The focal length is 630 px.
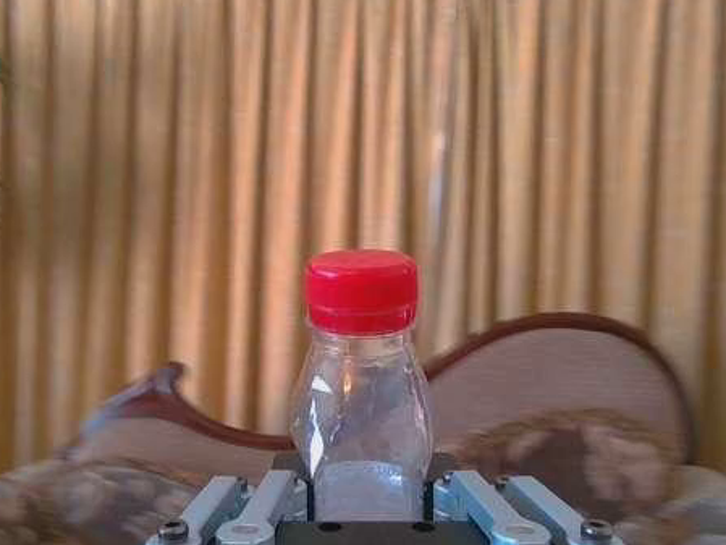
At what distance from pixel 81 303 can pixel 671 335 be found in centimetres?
212.3

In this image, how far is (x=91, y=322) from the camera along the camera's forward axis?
240.0 cm

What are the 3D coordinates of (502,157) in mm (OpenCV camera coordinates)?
(472, -390, 2229)

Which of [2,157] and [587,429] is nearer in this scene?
[587,429]

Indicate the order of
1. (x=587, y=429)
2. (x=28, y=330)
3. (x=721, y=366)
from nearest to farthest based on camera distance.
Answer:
(x=587, y=429) < (x=721, y=366) < (x=28, y=330)

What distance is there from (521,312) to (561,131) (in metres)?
0.628

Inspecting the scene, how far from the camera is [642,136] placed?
217.5 centimetres

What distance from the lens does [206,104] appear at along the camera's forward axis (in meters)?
2.377

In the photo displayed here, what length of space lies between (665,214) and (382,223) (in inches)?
36.60

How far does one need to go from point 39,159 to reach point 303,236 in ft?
3.666

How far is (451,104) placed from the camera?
2237 mm

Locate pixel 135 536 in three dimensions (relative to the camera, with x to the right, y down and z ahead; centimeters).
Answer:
(-53.0, 61.3, 140.2)

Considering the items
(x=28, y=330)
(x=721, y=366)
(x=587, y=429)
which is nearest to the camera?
(x=587, y=429)

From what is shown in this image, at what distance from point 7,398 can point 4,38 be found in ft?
4.714

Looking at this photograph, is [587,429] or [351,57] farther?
[351,57]

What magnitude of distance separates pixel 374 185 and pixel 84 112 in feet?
3.855

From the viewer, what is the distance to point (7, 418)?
2.396 meters

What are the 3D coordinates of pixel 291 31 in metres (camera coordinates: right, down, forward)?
(-0.260, -0.868, 2.343)

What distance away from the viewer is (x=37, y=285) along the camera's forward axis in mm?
2420

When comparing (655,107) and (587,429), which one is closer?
(587,429)

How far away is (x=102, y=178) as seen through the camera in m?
2.417

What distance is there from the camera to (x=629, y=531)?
43.57 inches

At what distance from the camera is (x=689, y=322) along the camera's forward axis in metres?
2.086
